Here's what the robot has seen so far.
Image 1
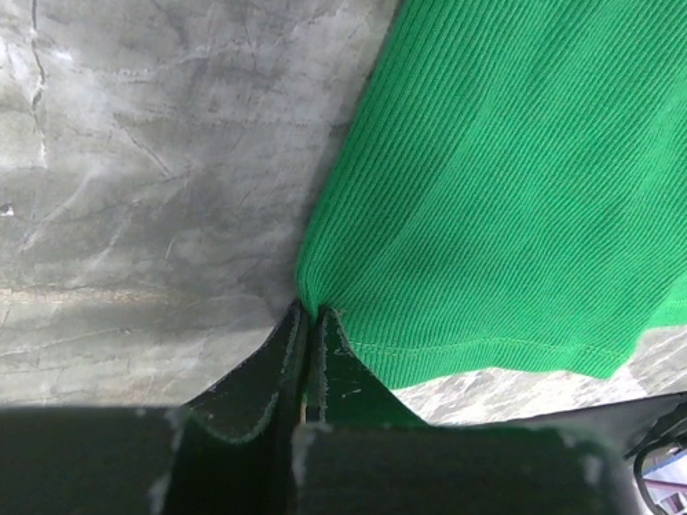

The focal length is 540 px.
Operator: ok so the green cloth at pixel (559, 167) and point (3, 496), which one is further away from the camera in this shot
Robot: green cloth at pixel (559, 167)
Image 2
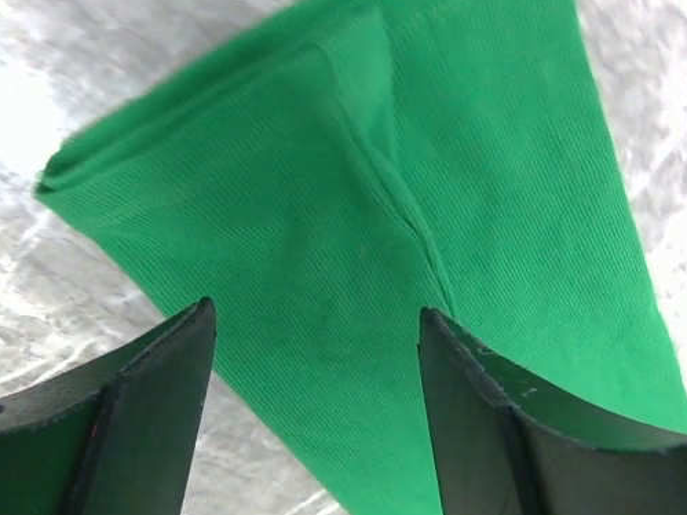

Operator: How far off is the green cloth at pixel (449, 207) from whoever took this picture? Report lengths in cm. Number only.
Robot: 19.8
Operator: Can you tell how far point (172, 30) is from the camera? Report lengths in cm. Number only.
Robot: 15.1
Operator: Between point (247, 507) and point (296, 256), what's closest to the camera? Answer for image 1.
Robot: point (247, 507)
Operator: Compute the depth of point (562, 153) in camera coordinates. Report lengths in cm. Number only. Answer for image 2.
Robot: 19.9
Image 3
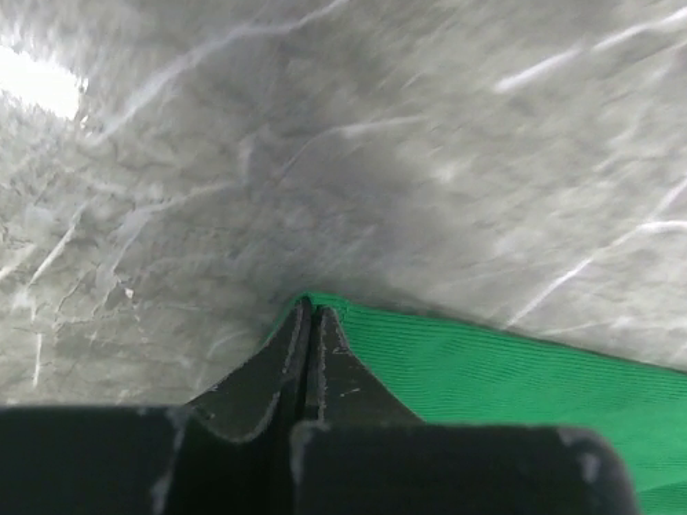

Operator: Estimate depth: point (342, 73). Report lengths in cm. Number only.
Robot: 13.2
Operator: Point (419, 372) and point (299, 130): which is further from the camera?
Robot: point (419, 372)
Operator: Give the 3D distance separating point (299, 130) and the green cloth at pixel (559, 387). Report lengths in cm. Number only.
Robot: 15.4
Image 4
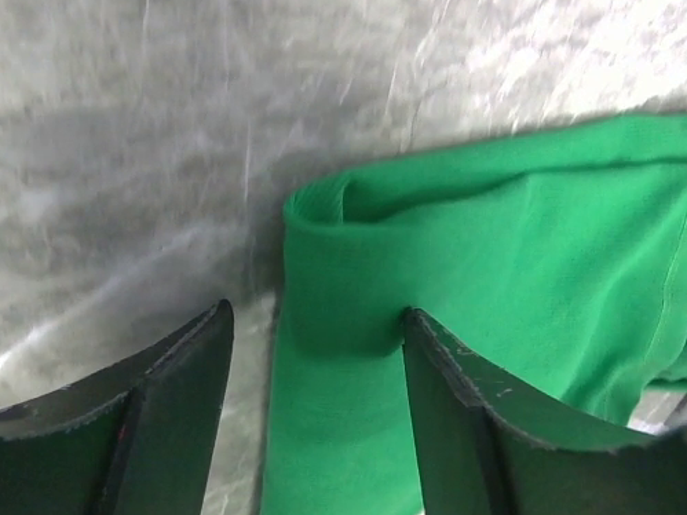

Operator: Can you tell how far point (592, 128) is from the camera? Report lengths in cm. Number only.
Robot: 18.2
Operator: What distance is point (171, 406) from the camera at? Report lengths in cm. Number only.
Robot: 9.9
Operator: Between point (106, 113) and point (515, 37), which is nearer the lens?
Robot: point (106, 113)
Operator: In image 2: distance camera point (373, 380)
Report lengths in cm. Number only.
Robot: 22.0
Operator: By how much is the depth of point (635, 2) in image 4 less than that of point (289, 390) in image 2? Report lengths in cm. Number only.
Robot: 4.4
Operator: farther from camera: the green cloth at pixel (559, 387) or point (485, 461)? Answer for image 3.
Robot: green cloth at pixel (559, 387)
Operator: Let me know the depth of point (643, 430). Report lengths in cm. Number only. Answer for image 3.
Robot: 24.6
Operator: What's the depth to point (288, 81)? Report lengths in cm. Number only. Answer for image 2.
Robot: 16.4
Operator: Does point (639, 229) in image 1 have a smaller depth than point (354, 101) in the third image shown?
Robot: nope
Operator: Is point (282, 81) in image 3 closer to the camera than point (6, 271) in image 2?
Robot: yep
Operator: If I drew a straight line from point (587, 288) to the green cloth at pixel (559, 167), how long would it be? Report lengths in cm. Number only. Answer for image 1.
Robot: 5.9
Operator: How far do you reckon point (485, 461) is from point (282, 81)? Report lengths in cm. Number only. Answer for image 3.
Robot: 11.4
